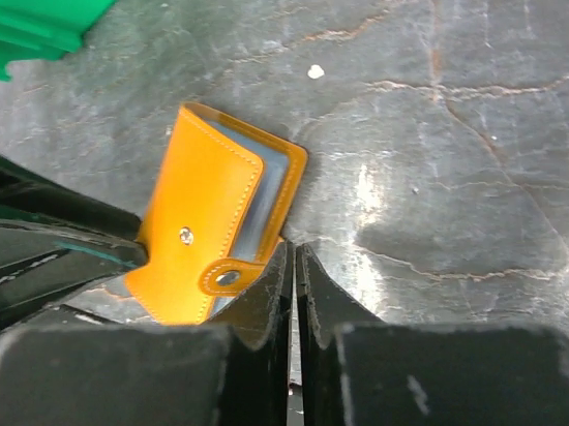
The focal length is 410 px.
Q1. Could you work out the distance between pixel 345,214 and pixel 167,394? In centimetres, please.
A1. 15.5 cm

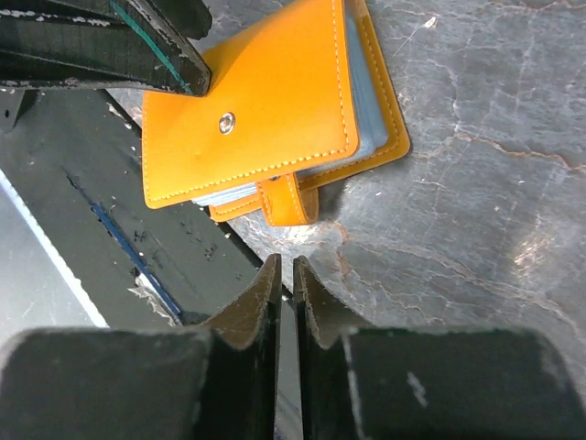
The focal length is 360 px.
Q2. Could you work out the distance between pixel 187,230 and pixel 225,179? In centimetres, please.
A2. 7.4 cm

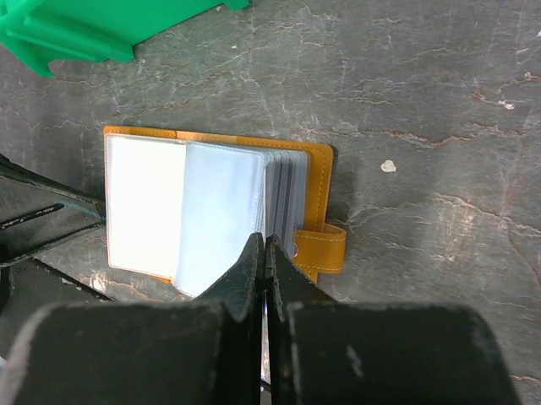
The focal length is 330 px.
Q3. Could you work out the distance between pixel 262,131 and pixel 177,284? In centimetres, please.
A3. 11.3 cm

